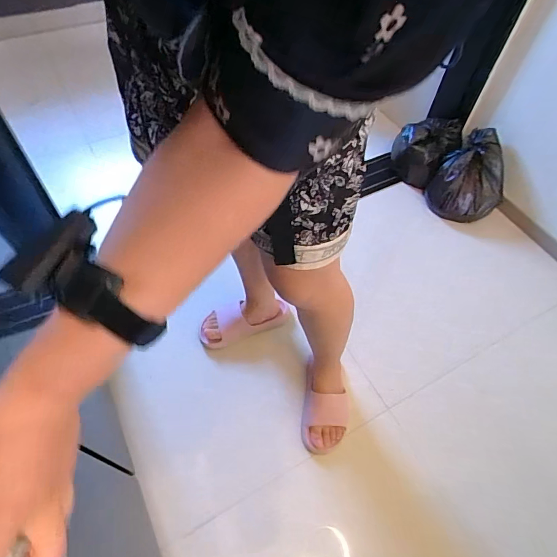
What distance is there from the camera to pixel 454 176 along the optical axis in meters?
1.336

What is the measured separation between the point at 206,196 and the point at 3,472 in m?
0.198

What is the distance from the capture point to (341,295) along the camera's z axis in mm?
726

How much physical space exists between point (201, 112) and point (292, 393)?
0.877m

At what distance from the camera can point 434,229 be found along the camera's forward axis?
56.53 inches

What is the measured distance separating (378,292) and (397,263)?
134 mm

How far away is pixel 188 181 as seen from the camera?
0.245 meters

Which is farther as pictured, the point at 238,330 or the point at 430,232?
the point at 430,232

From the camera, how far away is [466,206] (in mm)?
1353

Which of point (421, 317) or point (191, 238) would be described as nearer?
point (191, 238)

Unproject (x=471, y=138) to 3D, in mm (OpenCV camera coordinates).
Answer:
(664, -480, 1364)

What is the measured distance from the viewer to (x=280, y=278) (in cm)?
66.3

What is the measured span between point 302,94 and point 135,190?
0.133 m

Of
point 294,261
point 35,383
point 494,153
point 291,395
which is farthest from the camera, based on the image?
point 494,153

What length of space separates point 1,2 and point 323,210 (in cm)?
211.0

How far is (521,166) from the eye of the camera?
5.053 feet

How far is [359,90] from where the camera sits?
0.698ft

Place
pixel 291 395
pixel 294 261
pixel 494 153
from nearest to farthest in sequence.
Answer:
pixel 294 261, pixel 291 395, pixel 494 153

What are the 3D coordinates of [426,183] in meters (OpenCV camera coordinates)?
(0.546, -0.352, 1.461)

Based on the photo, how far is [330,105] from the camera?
0.679 ft

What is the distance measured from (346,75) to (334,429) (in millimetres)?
837

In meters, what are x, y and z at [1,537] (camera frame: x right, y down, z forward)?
(-0.165, 0.155, 0.237)

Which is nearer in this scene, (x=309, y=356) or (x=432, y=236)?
(x=309, y=356)
